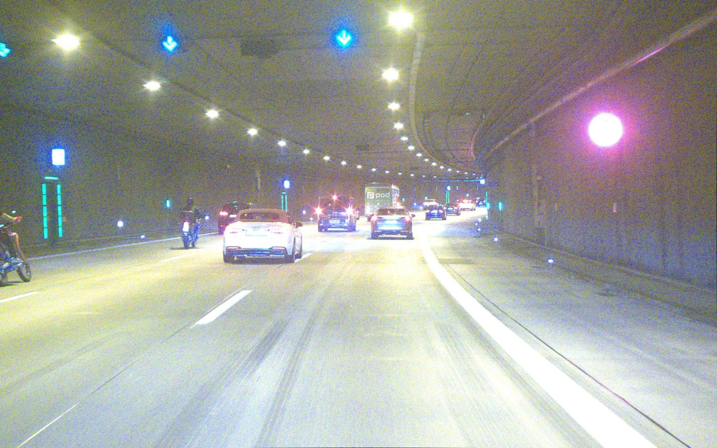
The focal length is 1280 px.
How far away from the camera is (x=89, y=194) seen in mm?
45819

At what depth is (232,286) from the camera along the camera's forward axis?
76.0ft

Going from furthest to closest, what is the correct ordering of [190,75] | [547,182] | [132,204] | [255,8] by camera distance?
1. [132,204]
2. [547,182]
3. [190,75]
4. [255,8]

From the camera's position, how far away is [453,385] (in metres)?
10.8

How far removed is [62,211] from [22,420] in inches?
1374

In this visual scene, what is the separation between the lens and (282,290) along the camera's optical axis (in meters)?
21.9

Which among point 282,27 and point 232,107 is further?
point 232,107

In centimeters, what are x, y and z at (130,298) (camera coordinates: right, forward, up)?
(-350, 1980, -121)

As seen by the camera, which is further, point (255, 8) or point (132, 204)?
point (132, 204)

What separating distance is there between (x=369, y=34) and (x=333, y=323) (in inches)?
480

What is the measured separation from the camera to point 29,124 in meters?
39.0

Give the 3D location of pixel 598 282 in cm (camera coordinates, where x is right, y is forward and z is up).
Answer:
(476, 2515, -123)

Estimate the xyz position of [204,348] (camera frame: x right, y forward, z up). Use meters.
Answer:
(-1.57, 13.23, -1.33)

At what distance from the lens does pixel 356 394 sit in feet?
33.5

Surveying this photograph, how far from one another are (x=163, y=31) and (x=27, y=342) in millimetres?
13389

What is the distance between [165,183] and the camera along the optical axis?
59142 millimetres

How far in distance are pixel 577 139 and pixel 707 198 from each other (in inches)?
565

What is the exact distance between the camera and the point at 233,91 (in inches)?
1571

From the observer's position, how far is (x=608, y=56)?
25.6 metres

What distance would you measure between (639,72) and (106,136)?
28426 mm

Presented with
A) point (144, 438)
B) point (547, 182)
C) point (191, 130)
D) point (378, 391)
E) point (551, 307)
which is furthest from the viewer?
point (191, 130)

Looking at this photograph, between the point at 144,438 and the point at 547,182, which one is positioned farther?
the point at 547,182

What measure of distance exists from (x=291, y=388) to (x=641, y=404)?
9.18ft
